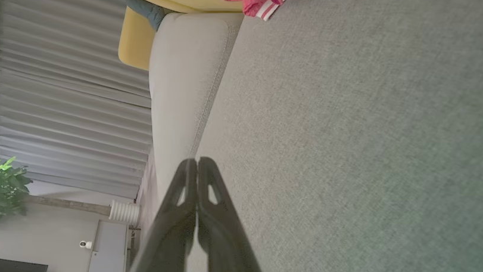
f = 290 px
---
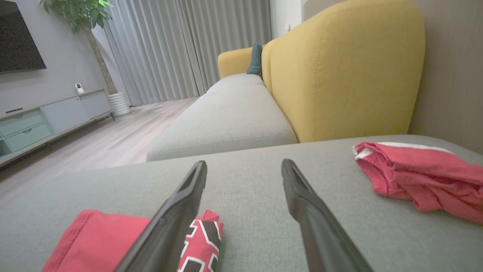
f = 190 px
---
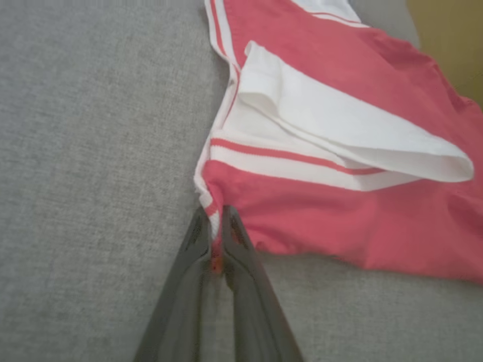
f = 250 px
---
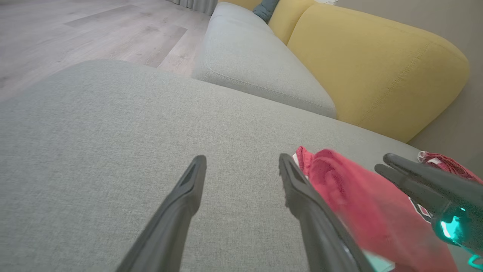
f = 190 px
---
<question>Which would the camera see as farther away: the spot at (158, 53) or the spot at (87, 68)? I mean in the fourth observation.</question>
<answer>spot at (158, 53)</answer>
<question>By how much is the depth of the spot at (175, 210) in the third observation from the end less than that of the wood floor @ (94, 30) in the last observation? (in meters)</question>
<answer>1.23</answer>
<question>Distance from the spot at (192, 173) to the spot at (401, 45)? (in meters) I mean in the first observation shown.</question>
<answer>0.13</answer>
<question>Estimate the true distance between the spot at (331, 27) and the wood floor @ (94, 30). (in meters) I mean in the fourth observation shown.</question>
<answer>1.62</answer>
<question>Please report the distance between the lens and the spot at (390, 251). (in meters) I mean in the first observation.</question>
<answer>0.14</answer>
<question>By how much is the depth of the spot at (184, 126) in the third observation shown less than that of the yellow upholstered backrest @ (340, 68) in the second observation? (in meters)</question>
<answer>0.35</answer>
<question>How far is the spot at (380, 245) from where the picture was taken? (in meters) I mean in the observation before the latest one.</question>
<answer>0.14</answer>
